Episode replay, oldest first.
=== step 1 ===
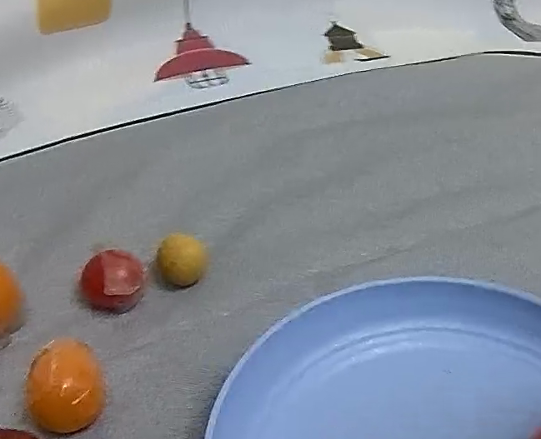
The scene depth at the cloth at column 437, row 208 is 14.4in.
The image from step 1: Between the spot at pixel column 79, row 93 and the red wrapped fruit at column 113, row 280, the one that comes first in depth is the red wrapped fruit at column 113, row 280.
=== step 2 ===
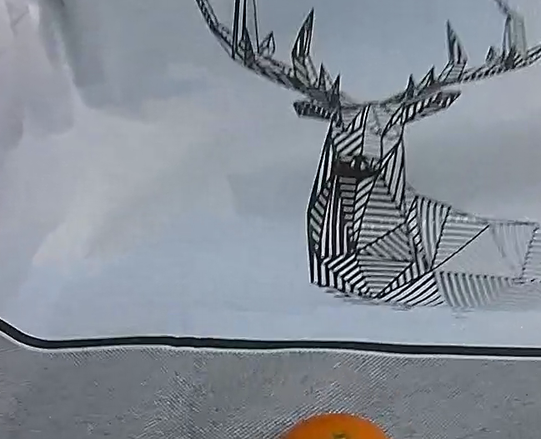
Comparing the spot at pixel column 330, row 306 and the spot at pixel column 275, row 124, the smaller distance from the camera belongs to the spot at pixel column 330, row 306.
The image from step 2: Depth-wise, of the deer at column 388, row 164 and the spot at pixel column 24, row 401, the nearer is the spot at pixel column 24, row 401.
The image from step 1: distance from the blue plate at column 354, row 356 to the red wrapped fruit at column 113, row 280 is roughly 4.8in
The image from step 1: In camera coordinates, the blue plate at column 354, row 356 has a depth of 10.4in.
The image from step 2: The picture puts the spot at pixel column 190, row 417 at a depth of 7.8in.
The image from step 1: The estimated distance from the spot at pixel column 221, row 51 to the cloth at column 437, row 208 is 9.9in.
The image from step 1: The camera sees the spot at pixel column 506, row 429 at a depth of 9.2in.
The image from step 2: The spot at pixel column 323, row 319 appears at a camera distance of 9.6in.
